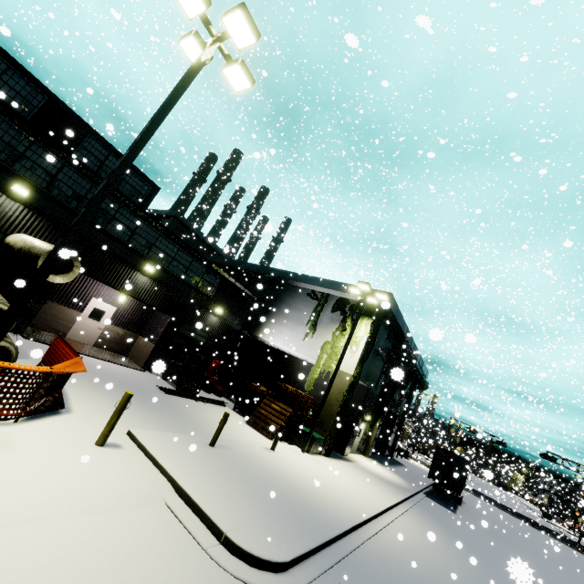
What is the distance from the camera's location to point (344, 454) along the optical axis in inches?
789

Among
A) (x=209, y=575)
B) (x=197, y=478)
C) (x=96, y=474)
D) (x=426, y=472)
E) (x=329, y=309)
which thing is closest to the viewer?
(x=209, y=575)

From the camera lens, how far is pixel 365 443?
81.7 ft

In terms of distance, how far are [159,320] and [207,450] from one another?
11230 millimetres

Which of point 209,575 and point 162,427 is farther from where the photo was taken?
point 162,427

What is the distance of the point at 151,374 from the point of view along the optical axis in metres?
17.2

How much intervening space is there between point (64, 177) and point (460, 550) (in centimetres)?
2393

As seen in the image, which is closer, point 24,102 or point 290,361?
point 24,102

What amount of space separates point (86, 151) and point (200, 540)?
1848cm

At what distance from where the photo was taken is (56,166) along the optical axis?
12570mm

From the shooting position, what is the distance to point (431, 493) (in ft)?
79.2

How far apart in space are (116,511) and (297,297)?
18.8m

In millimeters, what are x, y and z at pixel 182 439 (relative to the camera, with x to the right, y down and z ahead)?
(-3530, 4771, 9453)

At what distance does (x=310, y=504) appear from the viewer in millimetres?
9234

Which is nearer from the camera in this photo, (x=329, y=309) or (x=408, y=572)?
(x=408, y=572)

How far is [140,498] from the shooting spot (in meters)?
5.93

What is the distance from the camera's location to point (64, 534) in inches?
173

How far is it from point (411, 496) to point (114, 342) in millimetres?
20902

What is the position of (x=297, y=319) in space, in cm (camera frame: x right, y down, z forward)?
(46, 214, 2242)

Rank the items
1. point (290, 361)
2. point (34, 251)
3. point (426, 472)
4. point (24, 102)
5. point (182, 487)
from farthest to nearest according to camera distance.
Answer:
point (426, 472)
point (290, 361)
point (24, 102)
point (34, 251)
point (182, 487)

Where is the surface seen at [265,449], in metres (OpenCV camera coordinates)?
(-1.18, 6.88, 12.76)

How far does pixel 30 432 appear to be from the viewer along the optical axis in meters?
6.27

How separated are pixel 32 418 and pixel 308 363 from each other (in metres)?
19.7
